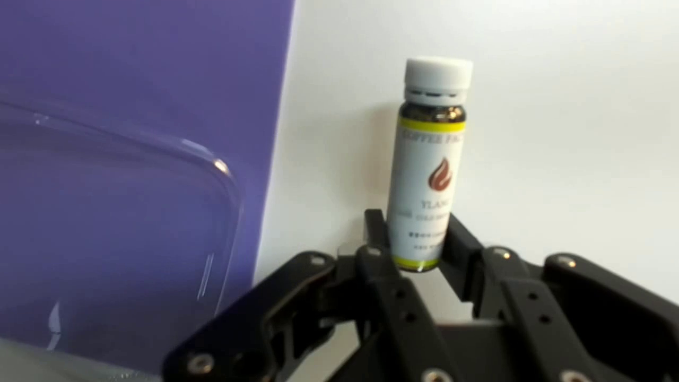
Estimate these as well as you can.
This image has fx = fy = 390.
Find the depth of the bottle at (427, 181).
141 millimeters.
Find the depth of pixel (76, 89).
185 millimeters.
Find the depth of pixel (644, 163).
171 millimeters.
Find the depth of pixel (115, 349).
216 millimeters.
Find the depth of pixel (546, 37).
163 millimeters.
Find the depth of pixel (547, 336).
82 millimeters.
